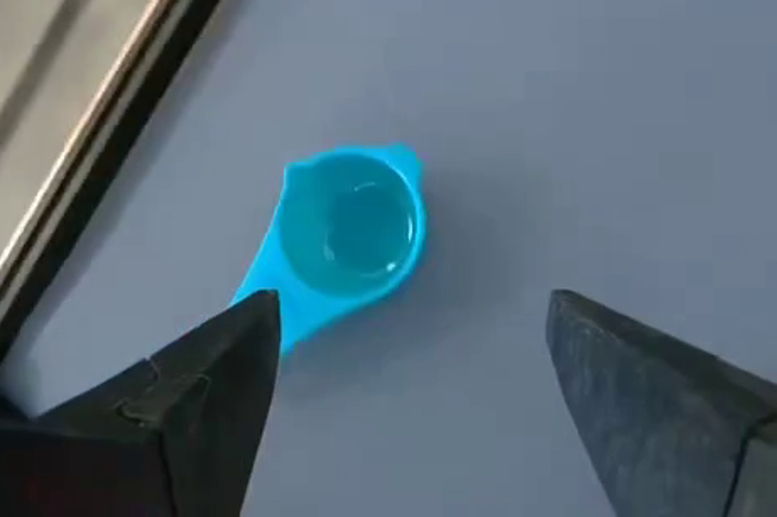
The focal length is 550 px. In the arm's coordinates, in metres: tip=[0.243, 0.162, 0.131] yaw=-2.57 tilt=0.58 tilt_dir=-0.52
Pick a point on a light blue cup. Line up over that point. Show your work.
Light blue cup: at (357, 227)
Where the gripper would land: (482, 310)
Error right in the picture ≈ -0.057 m
Error up in the picture ≈ 0.038 m
Picture right, in the arm's axes = (cos(yaw), sin(yaw)) = (cos(-2.57), sin(-2.57)) = (-0.841, -0.541)
Picture up, in the arm's axes = (-sin(yaw), cos(yaw)) = (0.541, -0.841)
Move = error right * picture right + error up * picture up = -0.057 * (-0.841, -0.541) + 0.038 * (0.541, -0.841) = (0.068, -0.001) m
New position = tip + move = (0.243, 0.162) + (0.068, -0.001) = (0.311, 0.161) m
Length of the move = sqrt(0.068^2 + (-0.001)^2) = 0.068 m
Lined up before moving (within 0.02 m)? 0.068 >= 0.02, so no
